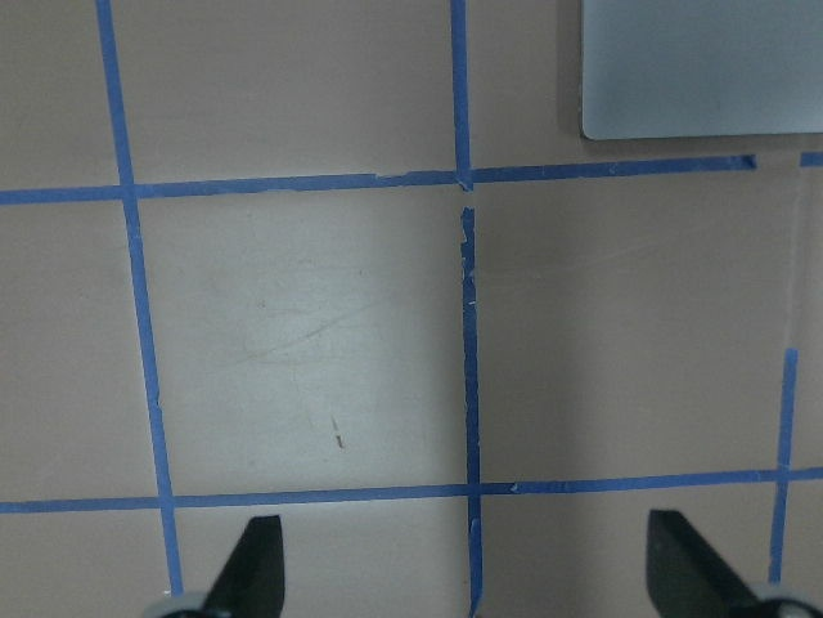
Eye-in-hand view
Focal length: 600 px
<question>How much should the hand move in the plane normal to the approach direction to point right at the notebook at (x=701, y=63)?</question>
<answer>7.1 inches right, 7.8 inches up</answer>
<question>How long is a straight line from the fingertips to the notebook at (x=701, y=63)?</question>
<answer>15.0 inches</answer>
